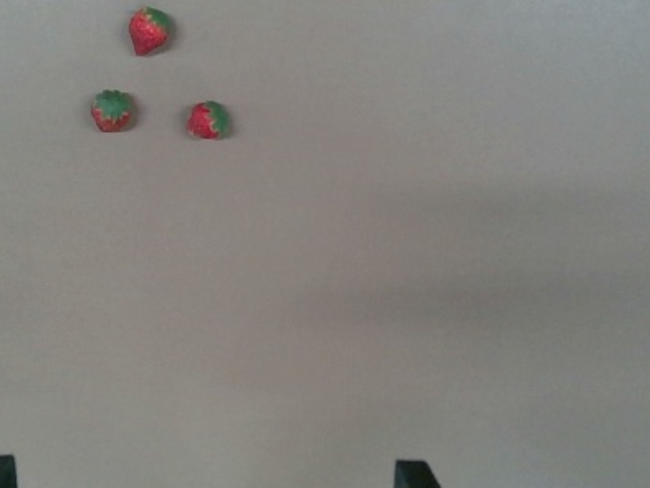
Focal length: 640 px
Which way to the strawberry located at (148, 27) from the tool tip, left or right? Reply in plain English. Answer: Relative to the end effector, the strawberry located at (148, 27) falls on the left.
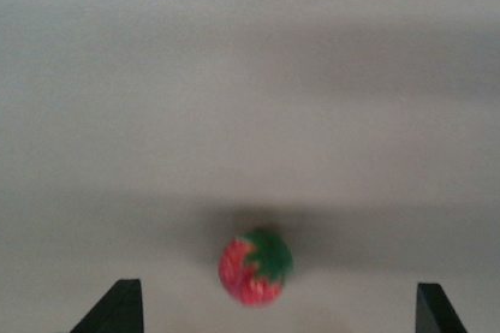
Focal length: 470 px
Which way to the strawberry located at (256, 260) from the tool tip, left or right? Reply in plain English. Answer: Relative to the end effector, the strawberry located at (256, 260) falls on the left.
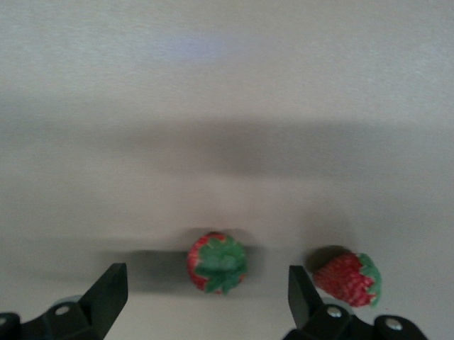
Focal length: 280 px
Which way to the strawberry located at (350, 278) from the tool tip, left or right? Reply in plain English. Answer: Relative to the end effector, the strawberry located at (350, 278) falls on the right.
